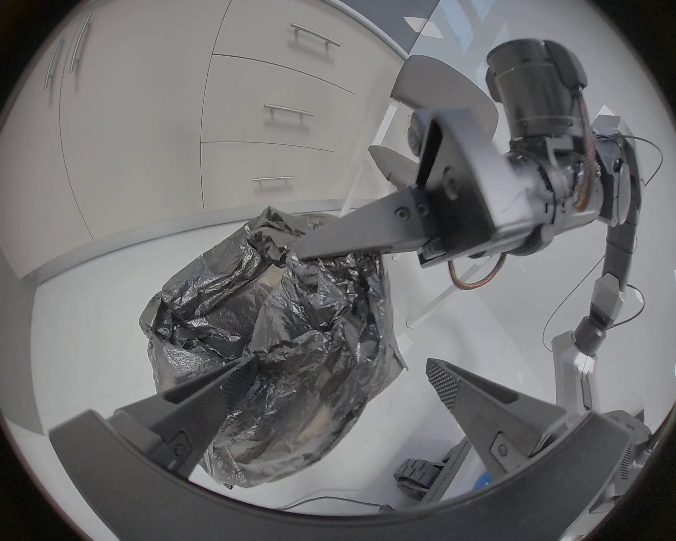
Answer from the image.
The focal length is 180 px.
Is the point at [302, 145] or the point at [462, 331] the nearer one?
point at [302, 145]
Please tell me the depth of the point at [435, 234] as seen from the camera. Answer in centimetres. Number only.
7.5
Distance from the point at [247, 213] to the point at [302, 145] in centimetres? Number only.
31.8
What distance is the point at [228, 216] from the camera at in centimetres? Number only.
59.6
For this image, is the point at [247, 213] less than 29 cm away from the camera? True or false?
false
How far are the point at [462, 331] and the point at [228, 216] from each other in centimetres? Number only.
114.7
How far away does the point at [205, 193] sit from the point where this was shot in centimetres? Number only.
43.9
